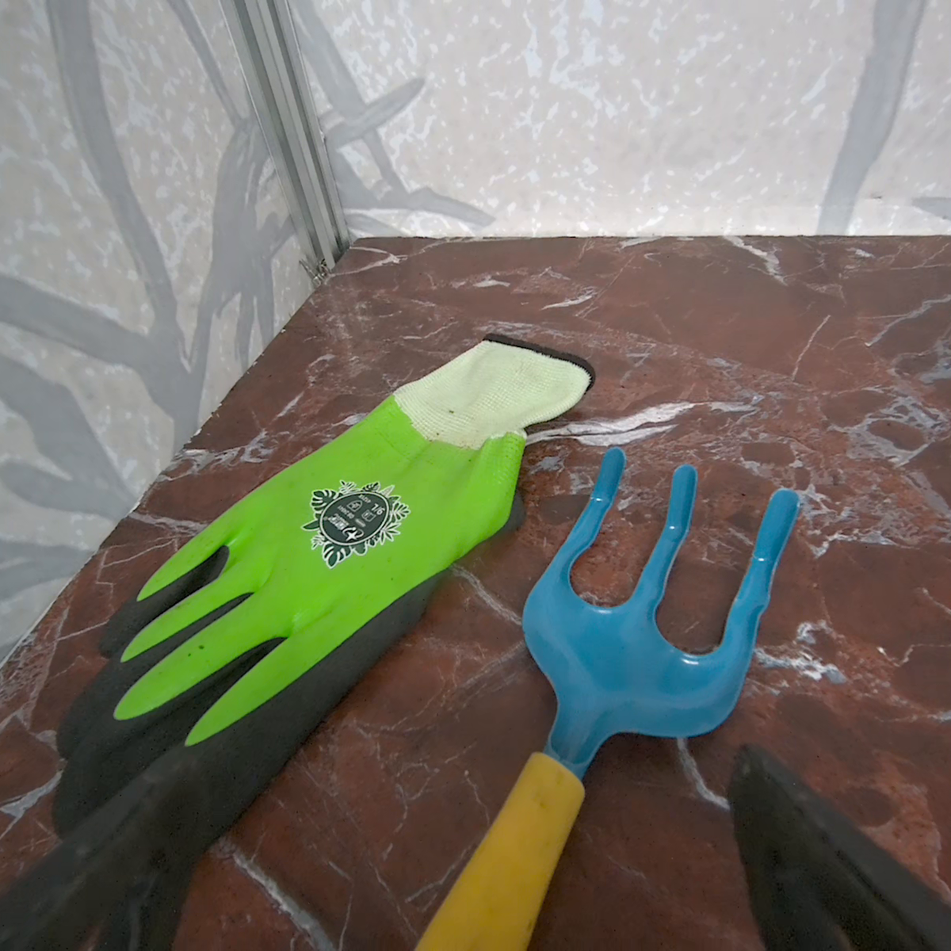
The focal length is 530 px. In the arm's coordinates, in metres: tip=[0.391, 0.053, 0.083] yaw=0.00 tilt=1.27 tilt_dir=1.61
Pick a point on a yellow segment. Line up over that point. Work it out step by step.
Yellow segment: pixel (485, 919)
Going straight down, the gripper lands at: (488, 867)
Error right in the picture ≈ -0.001 m
Error up in the picture ≈ -0.010 m
Picture right, in the arm's axes = (cos(yaw), sin(yaw)) = (cos(0.00), sin(0.00)) = (1.000, 0.000)
Picture up, in the arm's axes = (-sin(yaw), cos(yaw)) = (0.000, 1.000)
Move = error right × picture right + error up × picture up = -0.001 × (1.000, 0.000) + (-0.010) × (0.000, 1.000) = (-0.001, -0.010) m
Goal = tip + move = (0.391, 0.053) + (-0.001, -0.010) = (0.390, 0.043) m
Distance to move = √((-0.001)² + (-0.010)²) = 0.010 m
Lined up before moving (within 0.02 m)? 0.010 < 0.02, so yes
